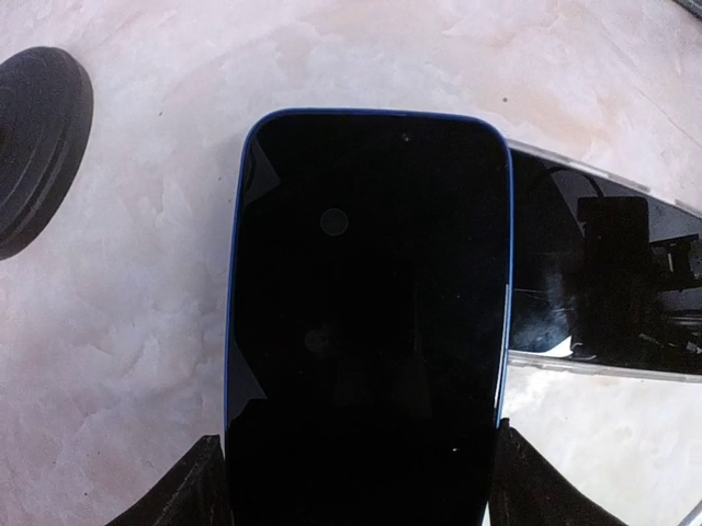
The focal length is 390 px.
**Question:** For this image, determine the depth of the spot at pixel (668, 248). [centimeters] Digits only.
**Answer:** 12.3

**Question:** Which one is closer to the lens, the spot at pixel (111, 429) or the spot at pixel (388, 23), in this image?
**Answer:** spot at pixel (111, 429)

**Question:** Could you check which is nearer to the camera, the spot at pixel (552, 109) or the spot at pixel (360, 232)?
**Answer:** spot at pixel (360, 232)

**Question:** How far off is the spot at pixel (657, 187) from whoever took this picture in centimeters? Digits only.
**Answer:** 13.5

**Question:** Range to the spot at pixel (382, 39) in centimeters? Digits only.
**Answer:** 14.3

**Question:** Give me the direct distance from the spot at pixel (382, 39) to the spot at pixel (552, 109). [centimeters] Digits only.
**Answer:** 7.7

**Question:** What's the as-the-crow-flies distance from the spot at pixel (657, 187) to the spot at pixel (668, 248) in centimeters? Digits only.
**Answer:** 3.1

